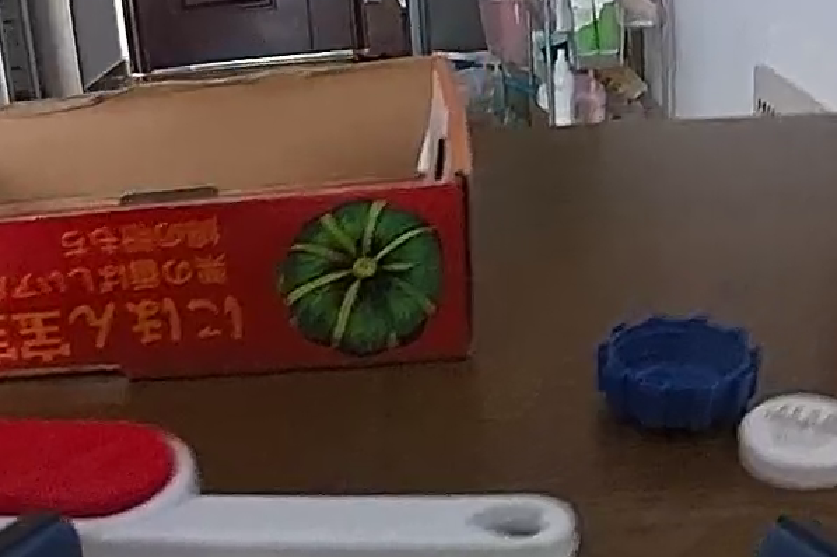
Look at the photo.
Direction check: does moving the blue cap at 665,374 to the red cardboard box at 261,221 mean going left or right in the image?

Left

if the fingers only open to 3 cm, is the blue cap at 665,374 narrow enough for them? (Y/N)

N

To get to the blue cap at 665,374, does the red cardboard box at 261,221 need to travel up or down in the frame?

Down

